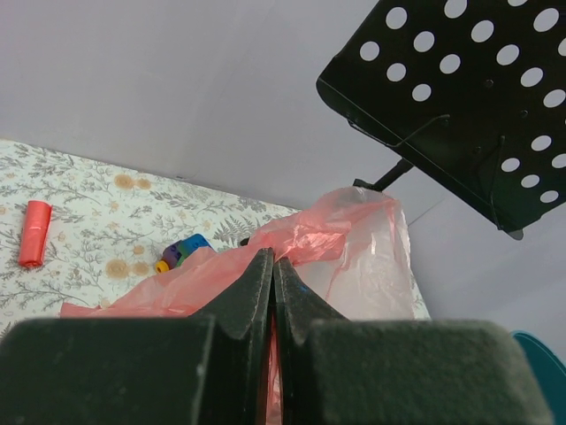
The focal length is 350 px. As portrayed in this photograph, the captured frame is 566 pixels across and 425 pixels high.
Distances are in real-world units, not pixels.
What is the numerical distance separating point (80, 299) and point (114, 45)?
0.41m

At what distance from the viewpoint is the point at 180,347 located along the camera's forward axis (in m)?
0.03

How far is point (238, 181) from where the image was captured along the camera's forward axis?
0.86 meters

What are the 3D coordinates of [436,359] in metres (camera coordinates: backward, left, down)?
(-0.031, -0.015, 0.013)

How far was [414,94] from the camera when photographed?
42.9 centimetres

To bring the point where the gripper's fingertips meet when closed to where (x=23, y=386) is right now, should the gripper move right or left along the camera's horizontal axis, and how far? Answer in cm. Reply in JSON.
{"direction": "left", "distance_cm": 2.0}

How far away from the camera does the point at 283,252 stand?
14.1 centimetres

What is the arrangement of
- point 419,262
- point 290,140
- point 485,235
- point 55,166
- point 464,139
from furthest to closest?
1. point 419,262
2. point 485,235
3. point 290,140
4. point 55,166
5. point 464,139

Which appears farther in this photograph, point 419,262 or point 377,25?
point 419,262

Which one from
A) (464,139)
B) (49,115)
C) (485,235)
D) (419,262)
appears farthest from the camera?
(419,262)

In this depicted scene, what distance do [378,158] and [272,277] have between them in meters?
0.83

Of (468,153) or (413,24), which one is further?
(468,153)

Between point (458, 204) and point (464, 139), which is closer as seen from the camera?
point (464, 139)

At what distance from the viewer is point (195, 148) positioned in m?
0.75

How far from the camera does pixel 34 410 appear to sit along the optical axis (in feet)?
0.09

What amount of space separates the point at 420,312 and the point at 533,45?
79.2 cm

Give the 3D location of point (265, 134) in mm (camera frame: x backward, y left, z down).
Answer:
(-754, 22, -177)

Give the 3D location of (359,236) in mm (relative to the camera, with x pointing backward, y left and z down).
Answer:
(-175, -42, 11)

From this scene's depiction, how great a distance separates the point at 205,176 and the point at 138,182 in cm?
15.4

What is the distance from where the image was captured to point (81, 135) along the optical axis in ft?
2.21

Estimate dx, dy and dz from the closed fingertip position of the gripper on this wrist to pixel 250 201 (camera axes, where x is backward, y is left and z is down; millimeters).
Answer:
(-743, 63, -55)

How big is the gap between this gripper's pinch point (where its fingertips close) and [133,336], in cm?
11.8

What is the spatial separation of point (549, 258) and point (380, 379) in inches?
41.04

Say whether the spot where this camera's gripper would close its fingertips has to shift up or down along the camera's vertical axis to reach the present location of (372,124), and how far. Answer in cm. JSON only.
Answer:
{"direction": "up", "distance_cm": 13.6}

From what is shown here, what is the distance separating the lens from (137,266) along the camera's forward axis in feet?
2.10

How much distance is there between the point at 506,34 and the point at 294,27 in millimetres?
319

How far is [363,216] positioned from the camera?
178 mm
